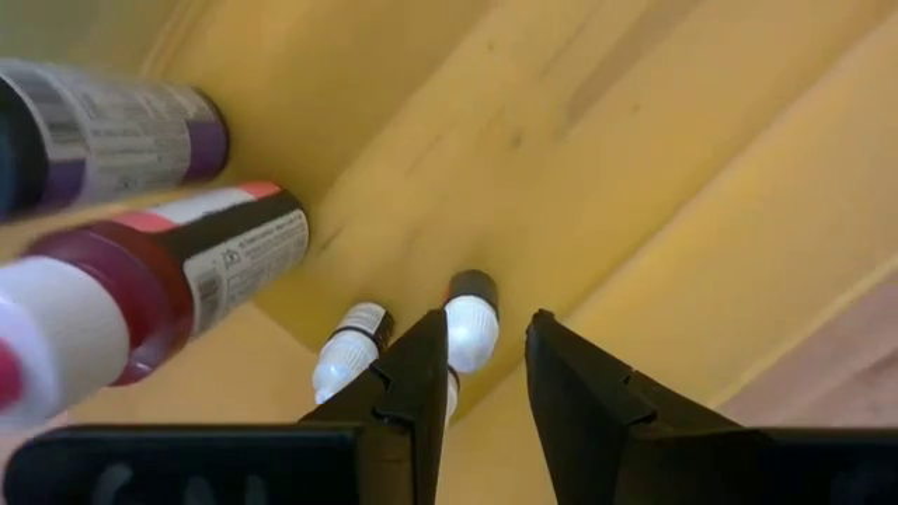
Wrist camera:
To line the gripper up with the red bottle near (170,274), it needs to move 7.0 centimeters left.
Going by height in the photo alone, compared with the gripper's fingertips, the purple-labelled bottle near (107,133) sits higher.
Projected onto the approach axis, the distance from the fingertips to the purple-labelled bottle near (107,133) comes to 1.4 centimeters.
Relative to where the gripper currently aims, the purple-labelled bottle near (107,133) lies 9.3 centimeters left and 4.6 centimeters up.
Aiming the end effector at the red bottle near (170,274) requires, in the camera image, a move up.
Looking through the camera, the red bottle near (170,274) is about 9.6 centimeters away.
